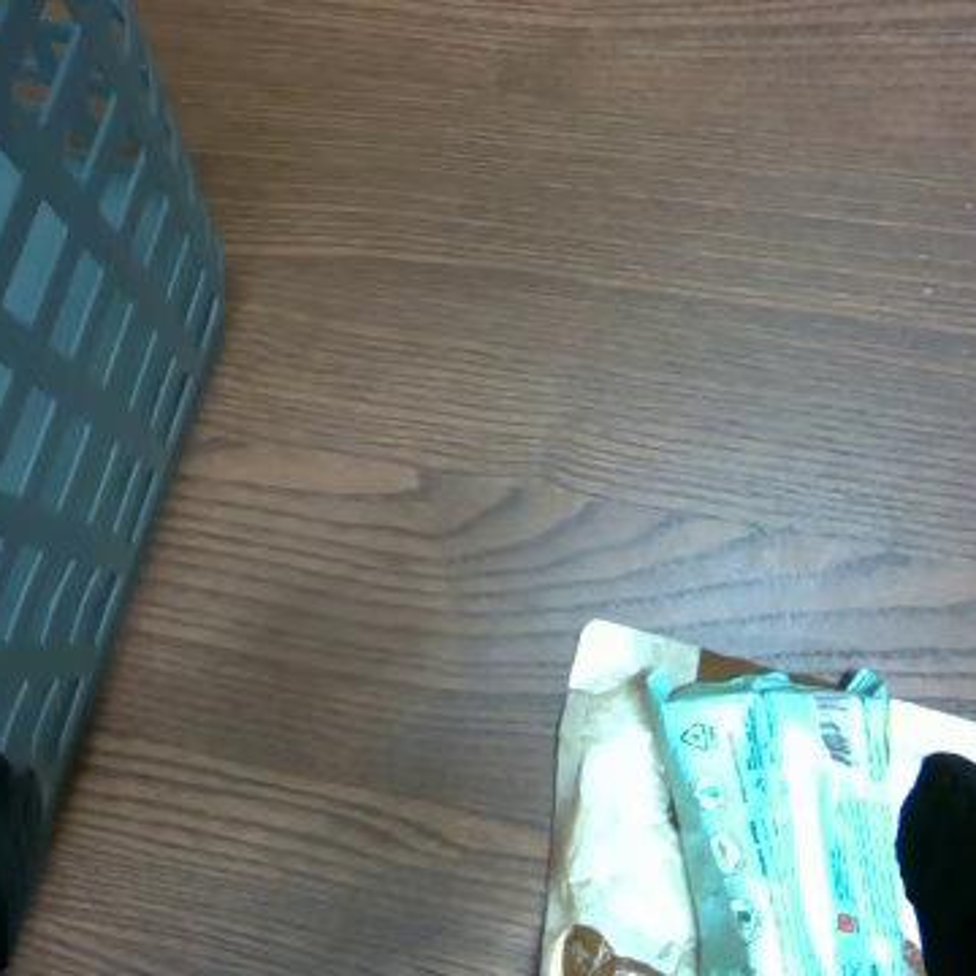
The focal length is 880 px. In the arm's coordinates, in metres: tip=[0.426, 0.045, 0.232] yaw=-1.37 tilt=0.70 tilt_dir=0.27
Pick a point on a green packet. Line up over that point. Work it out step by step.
Green packet: pixel (776, 744)
Going straight down, the gripper lands at: (480, 736)
Gap right in the image ≈ 0.097 m
Gap up in the image ≈ 0.000 m
Image right, in the arm's axes = (cos(yaw), sin(yaw)) = (cos(-1.37), sin(-1.37)) = (0.199, -0.980)
Image up, in the arm's axes = (-sin(yaw), cos(yaw)) = (0.980, 0.199)
Move = gap right · image right + gap up · image up = 0.097 · (0.199, -0.980) + 0.000 · (0.980, 0.199) = (0.019, -0.095) m
Goal = tip + move = (0.426, 0.045) + (0.019, -0.095) = (0.445, -0.050) m
Length of the move = √(0.019² + (-0.095)²) = 0.097 m
Already lined up (within 0.02 m)? 0.097 ≥ 0.02, so no
